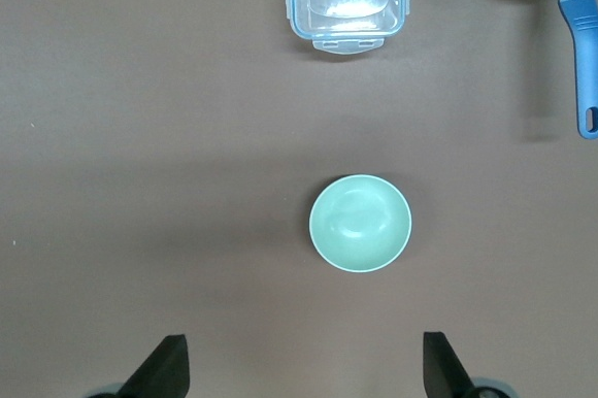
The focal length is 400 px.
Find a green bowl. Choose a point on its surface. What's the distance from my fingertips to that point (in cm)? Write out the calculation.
Where the fingertips would meet: at (306, 340), depth ≈ 16.4 cm
Green bowl: at (361, 219), depth ≈ 56.6 cm
Ahead = object depth - fingertip depth = 56.6 - 16.4 = 40.2 cm
Right of the fingertips ≈ 5.2 cm
Down from the fingertips ≈ -2.6 cm
Total distance = √(ahead² + right² + down²) = √(40.2² + 5.2² + (-2.6)²) = 40.6 cm
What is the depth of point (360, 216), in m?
0.565
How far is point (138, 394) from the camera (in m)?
0.114
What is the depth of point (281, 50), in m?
0.526
